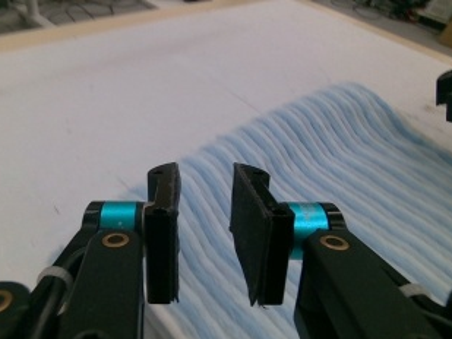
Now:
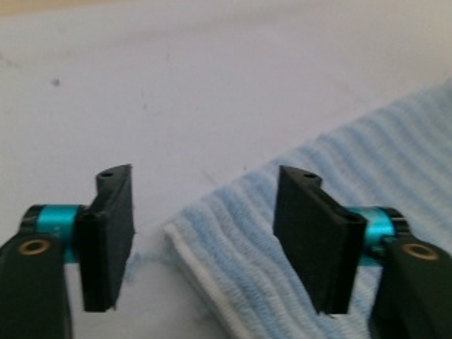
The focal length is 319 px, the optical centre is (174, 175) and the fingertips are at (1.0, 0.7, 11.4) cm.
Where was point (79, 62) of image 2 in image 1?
[11, 98]
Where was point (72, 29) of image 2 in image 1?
[4, 71]
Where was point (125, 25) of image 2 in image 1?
[53, 63]
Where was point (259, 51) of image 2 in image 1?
[170, 74]
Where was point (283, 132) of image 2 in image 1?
[185, 138]
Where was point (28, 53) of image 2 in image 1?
out of view
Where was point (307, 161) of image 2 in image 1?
[213, 158]
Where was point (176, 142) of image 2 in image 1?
[96, 157]
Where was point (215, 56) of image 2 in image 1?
[132, 82]
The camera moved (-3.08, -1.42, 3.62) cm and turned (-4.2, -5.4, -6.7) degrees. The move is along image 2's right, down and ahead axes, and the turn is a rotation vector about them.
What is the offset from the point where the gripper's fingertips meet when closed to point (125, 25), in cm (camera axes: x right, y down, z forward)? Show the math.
Match in image 1: (53, 63)
Lens distortion: small
Corrected for the turn = (53, 63) rotated by (4.2, 5.4, 6.7) degrees = (98, 28)
Shift in x = 98 − 125 = -27 px
Pixels from centre = 98 − 174 = -76 px
Depth = (focal length × move right − pixels from centre × move ahead) ÷ shift = (319 × (-3.08) − (-76) × 3.62) ÷ (-27) = (-982.52 − (-275.12)) ÷ (-27) = -707.4 ÷ (-27) = 26.2 cm
Right of the camera = (x − centre x) × depth ÷ focal length = (125 − 174) × 26.2 ÷ 319 = -4.0 cm
Down from the camera = (y − centre y) × depth ÷ focal length = (25 − 175) × 26.2 ÷ 319 = -12.3 cm
From the fingertips = (right, down, depth) − fingertips = (-4.0, -12.3, 26.2) − (1.0, 0.7, 11.4) = (-5.0, -13.0, 14.8) cm
Would closing now pinch that exact spot? no
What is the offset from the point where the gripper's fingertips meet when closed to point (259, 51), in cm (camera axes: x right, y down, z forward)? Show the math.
Match in image 1: (170, 74)
Lens distortion: small
Corrected for the turn = (170, 74) rotated by (4.2, 5.4, 6.7) degrees = (214, 49)
Shift in x = 214 − 259 = -45 px
Pixels from centre = 214 − 174 = 40 px
Depth = (focal length × move right − pixels from centre × move ahead) ÷ shift = (319 × (-3.08) − 40 × 3.62) ÷ (-45) = (-982.52 − 144.8) ÷ (-45) = -1127.32 ÷ (-45) = 25.1 cm
Right of the camera = (x − centre x) × depth ÷ focal length = (259 − 174) × 25.1 ÷ 319 = 6.7 cm
Down from the camera = (y − centre y) × depth ÷ focal length = (51 − 175) × 25.1 ÷ 319 = -9.8 cm
From the fingertips = (right, down, depth) − fingertips = (6.7, -9.8, 25.1) − (1.0, 0.7, 11.4) = (5.7, -10.5, 13.7) cm
Would closing now pinch that exact spot? no
